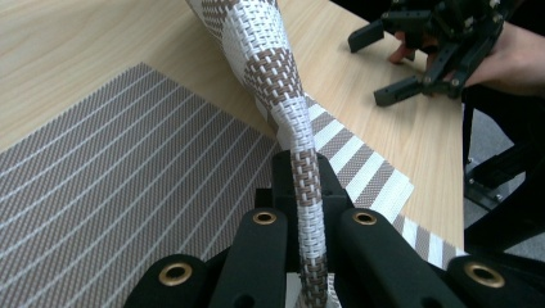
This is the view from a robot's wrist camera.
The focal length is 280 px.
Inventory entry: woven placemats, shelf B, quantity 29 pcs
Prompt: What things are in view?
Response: Woven striped mats, a wooden table, black grippers, a hand

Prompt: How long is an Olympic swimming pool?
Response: An Olympic swimming pool is 50 metres long.

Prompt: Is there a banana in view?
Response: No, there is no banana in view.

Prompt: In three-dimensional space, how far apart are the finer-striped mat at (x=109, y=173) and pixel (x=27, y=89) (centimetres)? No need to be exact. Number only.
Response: 9

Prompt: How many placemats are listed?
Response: 29 pcs

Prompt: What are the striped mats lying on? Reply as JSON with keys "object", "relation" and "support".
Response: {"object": "striped mats", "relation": "on", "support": "wooden table"}

